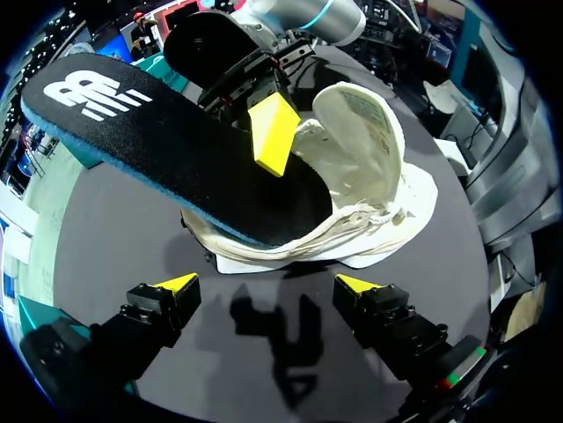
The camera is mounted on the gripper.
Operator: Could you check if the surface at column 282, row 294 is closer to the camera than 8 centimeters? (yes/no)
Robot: no
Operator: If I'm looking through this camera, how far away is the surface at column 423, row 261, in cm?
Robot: 18.2 centimeters
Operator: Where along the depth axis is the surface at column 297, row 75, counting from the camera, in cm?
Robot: 40.5 centimeters
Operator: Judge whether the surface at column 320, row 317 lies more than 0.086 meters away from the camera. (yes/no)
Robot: yes
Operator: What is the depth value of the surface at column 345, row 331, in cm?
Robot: 16.1 centimeters
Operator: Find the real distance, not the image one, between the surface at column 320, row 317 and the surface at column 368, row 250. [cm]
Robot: 8.6 centimeters
